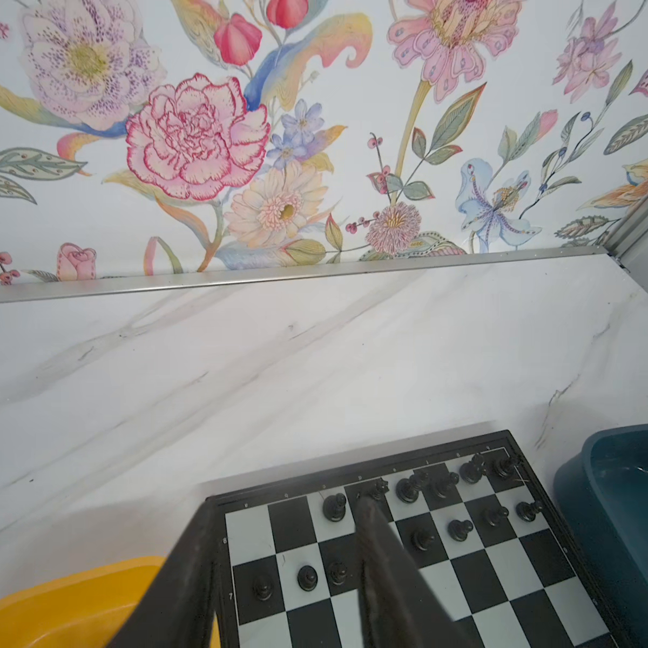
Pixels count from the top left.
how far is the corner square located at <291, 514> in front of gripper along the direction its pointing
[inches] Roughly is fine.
roughly 6 in
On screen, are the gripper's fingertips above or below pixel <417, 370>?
below
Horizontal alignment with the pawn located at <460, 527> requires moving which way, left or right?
right
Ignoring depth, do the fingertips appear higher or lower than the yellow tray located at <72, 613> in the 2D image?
higher
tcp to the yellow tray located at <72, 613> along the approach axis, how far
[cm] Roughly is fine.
roughly 8 cm
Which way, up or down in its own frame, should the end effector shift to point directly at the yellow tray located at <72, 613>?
down
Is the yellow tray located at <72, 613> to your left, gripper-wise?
yes
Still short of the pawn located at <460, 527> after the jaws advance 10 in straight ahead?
no
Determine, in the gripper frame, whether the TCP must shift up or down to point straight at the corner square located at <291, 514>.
down
